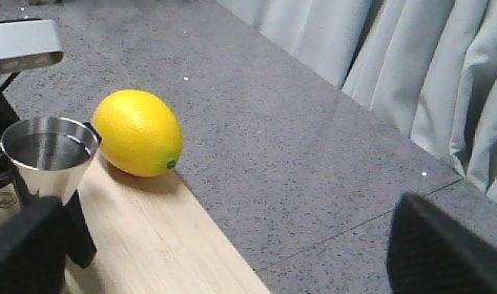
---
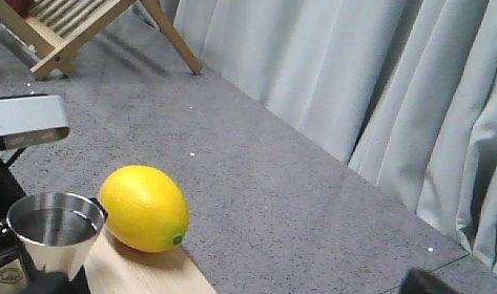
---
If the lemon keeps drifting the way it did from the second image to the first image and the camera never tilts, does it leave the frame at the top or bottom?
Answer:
top
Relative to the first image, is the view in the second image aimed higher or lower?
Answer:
higher
